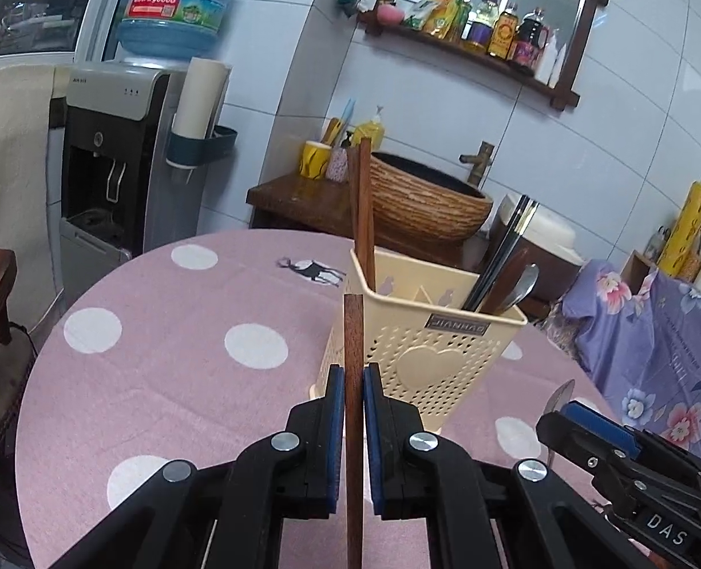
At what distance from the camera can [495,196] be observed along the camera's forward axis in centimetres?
111.9

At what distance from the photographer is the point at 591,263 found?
78.7cm

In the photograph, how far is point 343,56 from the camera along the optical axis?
100.6 cm

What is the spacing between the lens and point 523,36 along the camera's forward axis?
77.6 centimetres

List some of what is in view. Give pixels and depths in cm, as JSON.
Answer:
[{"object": "pink polka-dot tablecloth", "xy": [153, 359], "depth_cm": 29.8}, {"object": "matching wooden chopstick", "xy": [364, 210], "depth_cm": 24.8}, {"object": "cream utensil holder", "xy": [424, 345], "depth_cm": 24.8}, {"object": "brown wooden chopstick", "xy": [353, 359], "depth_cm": 12.3}]

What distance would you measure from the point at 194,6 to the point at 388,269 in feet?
2.362

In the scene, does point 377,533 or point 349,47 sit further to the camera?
point 349,47

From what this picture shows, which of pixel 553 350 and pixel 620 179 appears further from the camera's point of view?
pixel 620 179

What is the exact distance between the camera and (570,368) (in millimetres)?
526

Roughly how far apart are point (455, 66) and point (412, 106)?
8.22 inches

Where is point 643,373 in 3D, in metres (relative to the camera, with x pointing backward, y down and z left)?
(-0.754, 0.268, -0.877)

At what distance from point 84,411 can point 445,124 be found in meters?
1.181

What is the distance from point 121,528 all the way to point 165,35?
32.75 inches

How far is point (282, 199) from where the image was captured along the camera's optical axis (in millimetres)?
796

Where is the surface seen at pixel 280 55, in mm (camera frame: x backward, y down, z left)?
(-706, -552, 171)

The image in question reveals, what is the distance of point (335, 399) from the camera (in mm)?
98

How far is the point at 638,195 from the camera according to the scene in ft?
3.162

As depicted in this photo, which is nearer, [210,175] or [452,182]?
[210,175]
